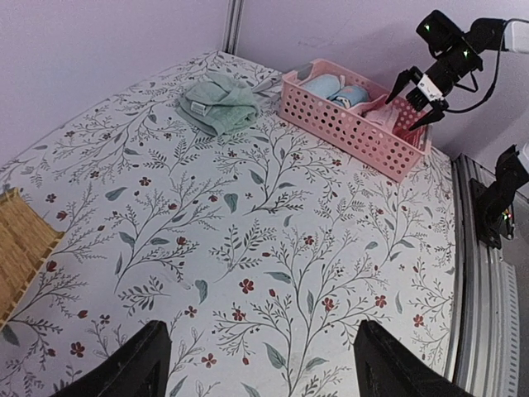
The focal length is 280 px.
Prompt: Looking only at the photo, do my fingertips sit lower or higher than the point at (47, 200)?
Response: lower

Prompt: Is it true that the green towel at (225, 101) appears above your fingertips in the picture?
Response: yes

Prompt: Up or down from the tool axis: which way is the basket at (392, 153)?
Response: down

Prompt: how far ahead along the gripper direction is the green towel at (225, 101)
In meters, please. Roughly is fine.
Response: 0.40

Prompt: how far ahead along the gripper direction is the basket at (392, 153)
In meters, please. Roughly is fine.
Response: 0.38

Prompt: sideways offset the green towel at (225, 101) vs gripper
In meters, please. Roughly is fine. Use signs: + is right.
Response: -0.06

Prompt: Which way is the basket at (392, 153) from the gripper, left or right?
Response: right

